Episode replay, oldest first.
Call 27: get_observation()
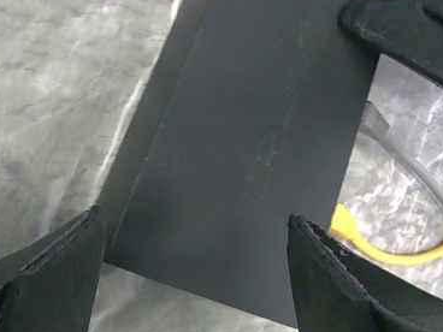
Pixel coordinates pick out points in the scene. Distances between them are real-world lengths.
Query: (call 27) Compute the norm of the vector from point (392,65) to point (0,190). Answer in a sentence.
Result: From point (392,65) to point (0,190) it is 23.3 centimetres.
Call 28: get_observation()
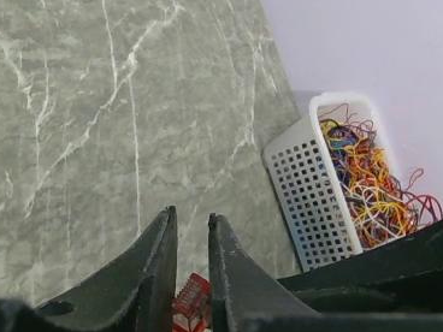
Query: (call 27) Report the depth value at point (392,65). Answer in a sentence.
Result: From where the picture was taken, point (392,65) is about 28.8 centimetres away.
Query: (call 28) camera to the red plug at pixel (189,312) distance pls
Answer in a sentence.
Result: The distance between the lens and the red plug at pixel (189,312) is 14.3 centimetres.
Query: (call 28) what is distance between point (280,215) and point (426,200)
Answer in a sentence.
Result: Going straight from point (280,215) to point (426,200) covers 24.1 centimetres.
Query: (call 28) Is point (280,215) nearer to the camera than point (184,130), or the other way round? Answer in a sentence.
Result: When point (184,130) and point (280,215) are compared by distance to the camera, the closer is point (184,130).
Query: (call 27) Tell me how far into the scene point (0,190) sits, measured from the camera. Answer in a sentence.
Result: The camera sees point (0,190) at a depth of 15.5 centimetres.
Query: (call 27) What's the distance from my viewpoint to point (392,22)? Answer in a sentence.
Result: In camera coordinates, point (392,22) has a depth of 20.4 centimetres.
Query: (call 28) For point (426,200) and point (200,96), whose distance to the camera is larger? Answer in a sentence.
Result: Of point (426,200) and point (200,96), the one sitting further away is point (426,200).
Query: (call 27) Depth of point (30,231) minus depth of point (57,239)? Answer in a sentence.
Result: The depth gap between point (57,239) and the farther point (30,231) is 4.7 centimetres.
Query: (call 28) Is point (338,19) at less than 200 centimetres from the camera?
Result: yes
